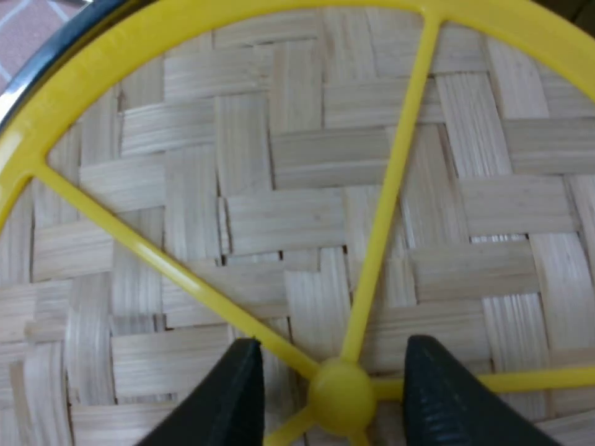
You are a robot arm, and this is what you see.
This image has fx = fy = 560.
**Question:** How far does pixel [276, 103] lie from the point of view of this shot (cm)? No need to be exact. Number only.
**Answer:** 13

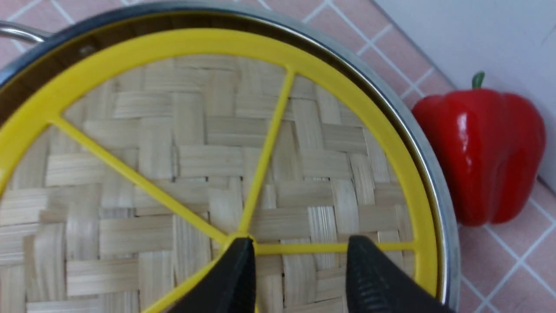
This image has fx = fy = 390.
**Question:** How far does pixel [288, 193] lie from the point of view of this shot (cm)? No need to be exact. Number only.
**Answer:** 17

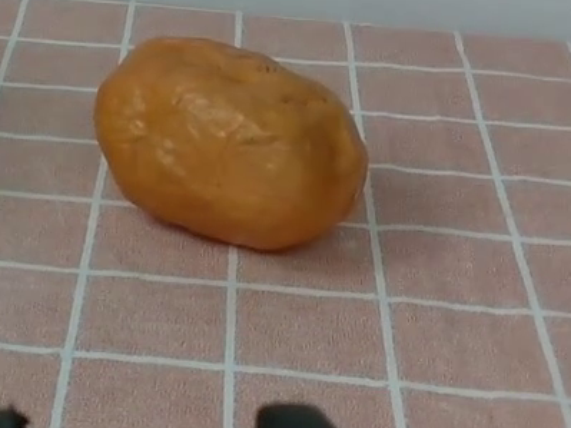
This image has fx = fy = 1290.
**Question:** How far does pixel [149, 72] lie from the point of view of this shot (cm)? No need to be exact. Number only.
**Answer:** 39

